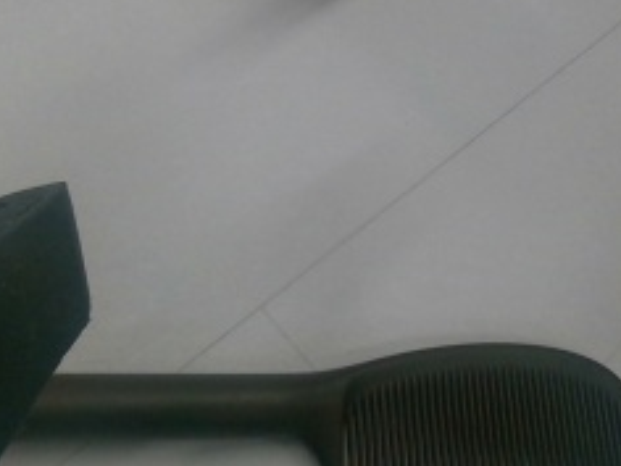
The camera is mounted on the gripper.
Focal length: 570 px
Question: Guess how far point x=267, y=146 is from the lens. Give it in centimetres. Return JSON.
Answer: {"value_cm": 21.4}

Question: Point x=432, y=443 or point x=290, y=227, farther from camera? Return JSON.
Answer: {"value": "point x=290, y=227"}

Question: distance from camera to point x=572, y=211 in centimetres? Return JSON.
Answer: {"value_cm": 21.7}

